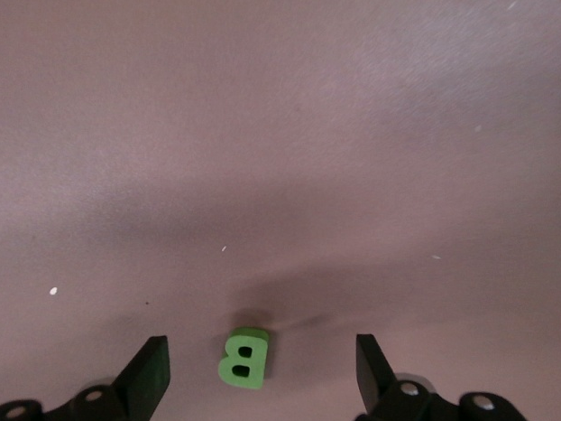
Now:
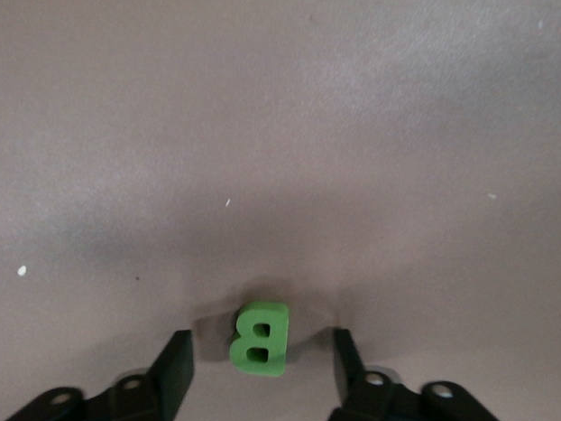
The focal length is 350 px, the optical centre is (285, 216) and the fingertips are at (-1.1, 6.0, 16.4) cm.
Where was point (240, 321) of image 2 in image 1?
[228, 342]
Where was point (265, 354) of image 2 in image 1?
[247, 371]
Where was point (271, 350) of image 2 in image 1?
[252, 368]
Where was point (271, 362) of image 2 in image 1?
[252, 378]
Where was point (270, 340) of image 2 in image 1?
[251, 360]
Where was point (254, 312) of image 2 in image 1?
[240, 337]
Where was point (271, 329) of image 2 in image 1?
[253, 351]
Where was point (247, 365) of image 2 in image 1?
[232, 378]
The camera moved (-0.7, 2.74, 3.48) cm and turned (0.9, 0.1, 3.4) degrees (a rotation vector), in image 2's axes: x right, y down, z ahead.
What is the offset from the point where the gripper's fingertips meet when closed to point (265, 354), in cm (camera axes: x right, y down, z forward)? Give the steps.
Same point in image 1: (247, 371)
Lens distortion: small
With the camera's turn undone = (247, 371) rotated by (-0.9, -0.1, -3.4) degrees = (256, 380)
Shift in y = 380 − 354 = 26 px
Pixels from centre = 380 − 216 = 164 px
Depth = (focal length × move down − pixels from centre × move ahead) / shift = (350 × 2.74 − 164 × 3.48) / 26 = (959 − 570.72) / 26 = 388.28 / 26 = 14.9 cm
Right of the camera = (x − centre x) × depth / focal length = (265 − 285) × 14.9 / 350 = -0.9 cm
Down from the camera = (y − centre y) × depth / focal length = (354 − 216) × 14.9 / 350 = 5.9 cm
Offset = (right, down, depth) − fingertips = (-0.9, 5.9, 14.9) − (-1.1, 6.0, 16.4) = (0.2, -0.1, -1.5) cm
If I closed now, would that point be between the fingertips? yes
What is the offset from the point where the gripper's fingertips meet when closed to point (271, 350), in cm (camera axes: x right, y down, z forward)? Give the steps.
Same point in image 1: (252, 368)
Lens distortion: small
With the camera's turn undone = (252, 368) rotated by (-0.9, -0.1, -3.4) degrees = (260, 376)
Shift in y = 376 − 350 = 26 px
Pixels from centre = 376 − 216 = 160 px
Depth = (focal length × move down − pixels from centre × move ahead) / shift = (350 × 2.74 − 160 × 3.48) / 26 = (959 − 556.8) / 26 = 402.2 / 26 = 15.5 cm
Right of the camera = (x − centre x) × depth / focal length = (271 − 285) × 15.5 / 350 = -0.6 cm
Down from the camera = (y − centre y) × depth / focal length = (350 − 216) × 15.5 / 350 = 5.9 cm
Offset = (right, down, depth) − fingertips = (-0.6, 5.9, 15.5) − (-1.1, 6.0, 16.4) = (0.5, -0.1, -0.9) cm
If I closed now, would that point be between the fingertips? yes
